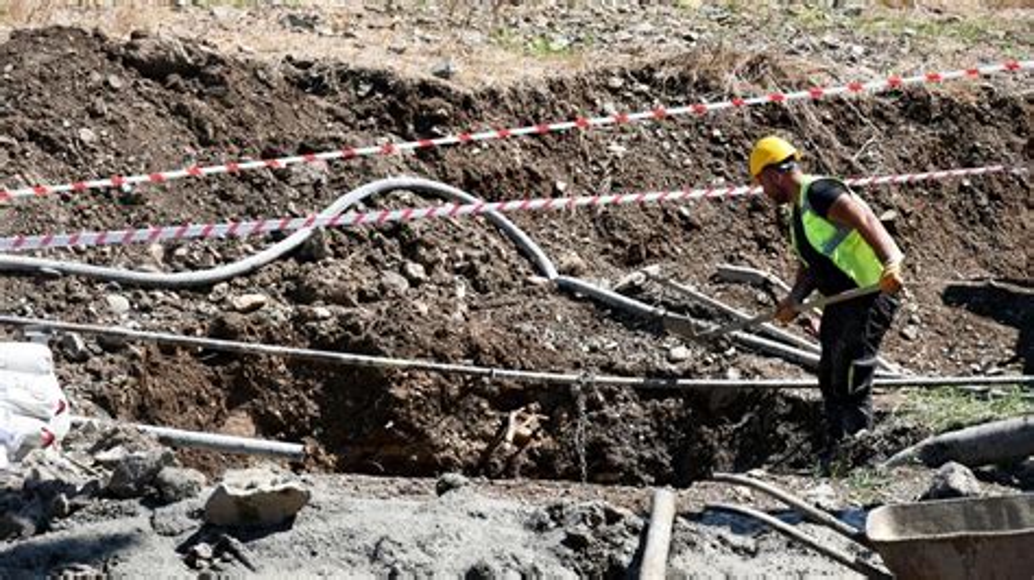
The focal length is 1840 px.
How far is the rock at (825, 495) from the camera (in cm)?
881.2
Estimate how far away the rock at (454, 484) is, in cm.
826.6
